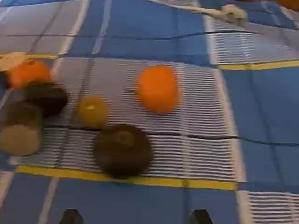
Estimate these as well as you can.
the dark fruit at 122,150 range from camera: 192 mm
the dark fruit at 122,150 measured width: 41 mm
